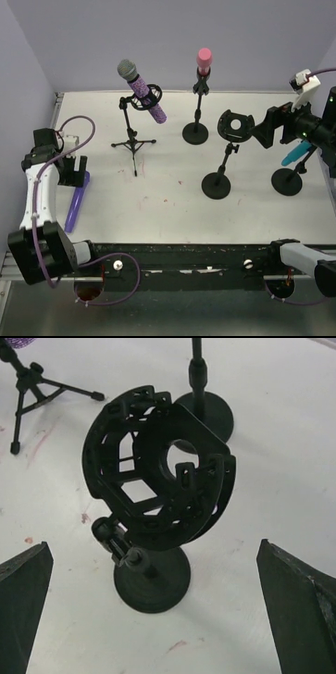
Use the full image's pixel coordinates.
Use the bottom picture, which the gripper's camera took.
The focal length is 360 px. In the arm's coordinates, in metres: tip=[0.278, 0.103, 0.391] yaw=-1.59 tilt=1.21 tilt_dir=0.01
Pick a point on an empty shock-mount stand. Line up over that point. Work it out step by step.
Empty shock-mount stand: pixel (159, 479)
Going straight down, the gripper lands at: (188, 608)
Offset right in the image ≈ -0.010 m
Offset up in the image ≈ 0.078 m
Image right, in the arm's axes = (cos(yaw), sin(yaw)) = (cos(-1.59), sin(-1.59)) = (-0.019, -1.000)
Image up, in the arm's axes = (-sin(yaw), cos(yaw)) = (1.000, -0.019)
Move = offset right × image right + offset up × image up = -0.010 × (-0.019, -1.000) + 0.078 × (1.000, -0.019) = (0.078, 0.009) m
Target = tip + move = (0.278, 0.103) + (0.078, 0.009) = (0.356, 0.112) m
Length of the move = √(0.078² + 0.009²) = 0.079 m
Already lined up (within 0.02 m)? 0.079 ≥ 0.02, so no
